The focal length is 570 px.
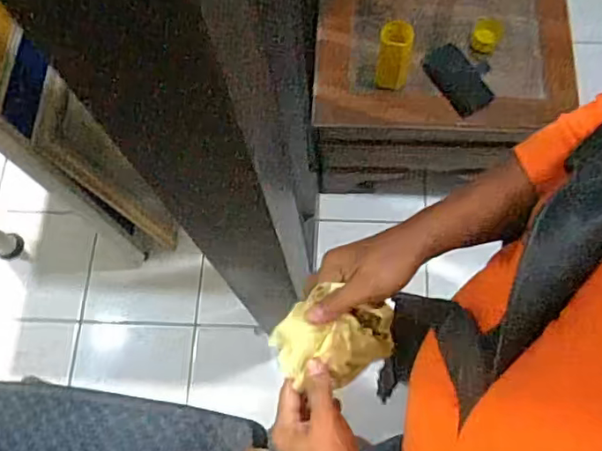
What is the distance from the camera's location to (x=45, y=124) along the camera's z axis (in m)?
0.974

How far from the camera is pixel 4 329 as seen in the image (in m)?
1.573

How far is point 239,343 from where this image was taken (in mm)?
1495

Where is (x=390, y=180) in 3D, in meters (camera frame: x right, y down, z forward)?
(0.241, -0.122, 1.517)

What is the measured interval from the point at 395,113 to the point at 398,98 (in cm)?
3.3

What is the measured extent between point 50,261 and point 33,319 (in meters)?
0.162

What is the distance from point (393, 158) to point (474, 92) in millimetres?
260

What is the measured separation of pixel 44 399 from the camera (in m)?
1.064

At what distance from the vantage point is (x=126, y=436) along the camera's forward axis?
40.35 inches

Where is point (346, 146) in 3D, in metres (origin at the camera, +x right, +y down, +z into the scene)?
(0.109, -0.187, 1.340)

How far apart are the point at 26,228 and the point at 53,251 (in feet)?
0.314

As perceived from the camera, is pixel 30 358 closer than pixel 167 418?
No

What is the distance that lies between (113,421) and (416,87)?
2.970 ft

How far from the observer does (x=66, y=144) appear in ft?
3.343

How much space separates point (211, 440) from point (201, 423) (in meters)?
0.041

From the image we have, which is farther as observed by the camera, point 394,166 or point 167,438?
point 394,166

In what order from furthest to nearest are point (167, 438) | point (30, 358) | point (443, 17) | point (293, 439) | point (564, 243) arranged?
point (30, 358), point (443, 17), point (167, 438), point (293, 439), point (564, 243)

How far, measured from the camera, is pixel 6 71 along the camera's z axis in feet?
2.820

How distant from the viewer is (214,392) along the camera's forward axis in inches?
56.39

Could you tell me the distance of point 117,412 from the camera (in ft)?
3.453

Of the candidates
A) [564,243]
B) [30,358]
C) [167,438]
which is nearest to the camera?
[564,243]

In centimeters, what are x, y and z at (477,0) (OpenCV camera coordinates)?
(41.6, -53.1, 131.6)

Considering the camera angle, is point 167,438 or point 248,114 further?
point 248,114
